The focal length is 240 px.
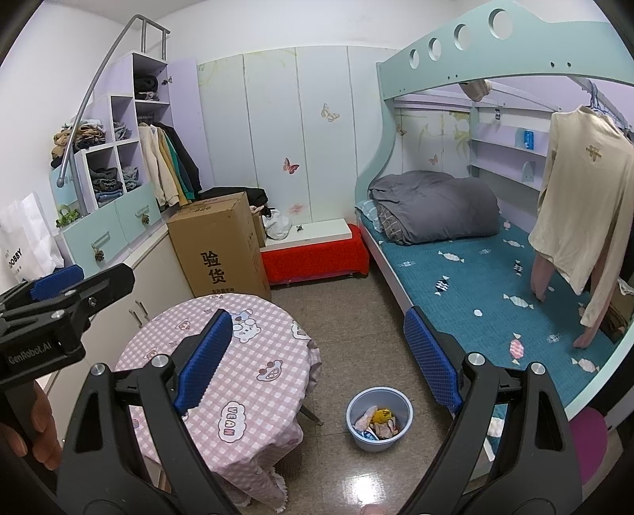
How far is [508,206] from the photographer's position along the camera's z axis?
1559 mm

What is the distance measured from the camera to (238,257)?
1.333 metres

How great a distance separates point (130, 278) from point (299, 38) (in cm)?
202.0

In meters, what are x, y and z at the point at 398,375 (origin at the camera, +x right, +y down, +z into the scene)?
(0.413, 0.681, 1.088)

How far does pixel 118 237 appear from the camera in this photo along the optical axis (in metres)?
0.886

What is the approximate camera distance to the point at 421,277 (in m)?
1.150

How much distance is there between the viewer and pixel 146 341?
1.826 ft

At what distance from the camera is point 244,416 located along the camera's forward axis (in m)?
0.374

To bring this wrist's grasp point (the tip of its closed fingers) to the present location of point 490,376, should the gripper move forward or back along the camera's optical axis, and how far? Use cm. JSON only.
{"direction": "back", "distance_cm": 6.9}

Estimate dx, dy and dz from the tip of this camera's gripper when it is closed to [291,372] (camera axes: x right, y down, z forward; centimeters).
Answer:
(-5.9, 23.6, 34.0)

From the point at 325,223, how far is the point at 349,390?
128.1 cm

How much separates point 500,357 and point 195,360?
0.961 meters

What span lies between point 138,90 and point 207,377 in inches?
75.07

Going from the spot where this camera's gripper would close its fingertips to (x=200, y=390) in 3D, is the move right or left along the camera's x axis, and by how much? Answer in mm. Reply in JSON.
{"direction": "left", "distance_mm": 46}

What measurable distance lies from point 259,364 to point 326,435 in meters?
0.704

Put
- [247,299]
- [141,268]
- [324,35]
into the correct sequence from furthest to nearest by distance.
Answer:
[324,35]
[141,268]
[247,299]

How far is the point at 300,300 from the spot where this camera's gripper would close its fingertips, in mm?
1669

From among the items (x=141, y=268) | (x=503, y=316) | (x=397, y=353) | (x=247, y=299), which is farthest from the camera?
(x=397, y=353)

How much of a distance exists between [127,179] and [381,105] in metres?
1.818

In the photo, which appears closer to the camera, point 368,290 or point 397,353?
point 397,353

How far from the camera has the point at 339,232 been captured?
5.904 feet

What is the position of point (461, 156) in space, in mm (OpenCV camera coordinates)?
(1294, -795, 1855)

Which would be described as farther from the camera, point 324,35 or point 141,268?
point 324,35

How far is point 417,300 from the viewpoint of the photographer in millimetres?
1010

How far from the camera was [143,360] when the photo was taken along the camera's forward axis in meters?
0.488

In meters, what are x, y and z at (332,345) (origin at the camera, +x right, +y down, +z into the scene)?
(0.077, 0.595, 1.350)

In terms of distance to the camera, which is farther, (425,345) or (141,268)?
(141,268)
